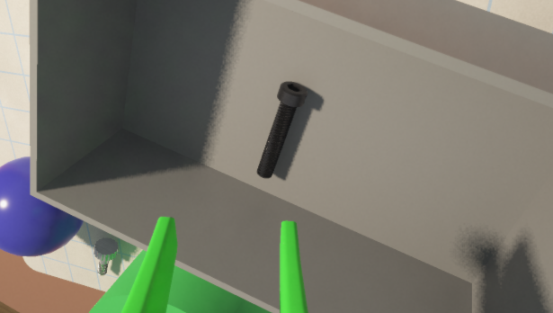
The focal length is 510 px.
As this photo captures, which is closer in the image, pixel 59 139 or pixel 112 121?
pixel 59 139

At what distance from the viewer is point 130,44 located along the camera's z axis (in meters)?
0.240

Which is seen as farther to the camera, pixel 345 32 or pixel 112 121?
pixel 112 121

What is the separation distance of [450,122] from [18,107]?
237mm

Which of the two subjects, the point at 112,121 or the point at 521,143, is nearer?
the point at 521,143

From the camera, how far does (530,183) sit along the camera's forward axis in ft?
0.694

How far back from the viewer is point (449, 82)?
0.664 feet

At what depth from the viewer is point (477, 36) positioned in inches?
6.15

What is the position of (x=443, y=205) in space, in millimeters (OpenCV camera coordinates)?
(74, 22, 229)

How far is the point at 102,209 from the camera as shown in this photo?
0.217 meters

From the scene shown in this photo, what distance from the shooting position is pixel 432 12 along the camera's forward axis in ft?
0.547

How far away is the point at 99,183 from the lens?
22.9 centimetres

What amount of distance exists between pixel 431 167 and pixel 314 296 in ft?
0.245

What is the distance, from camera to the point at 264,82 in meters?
0.228

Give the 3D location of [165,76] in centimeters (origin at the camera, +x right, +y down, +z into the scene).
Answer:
(-5.4, -3.9, 24.3)

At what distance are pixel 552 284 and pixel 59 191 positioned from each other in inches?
7.59
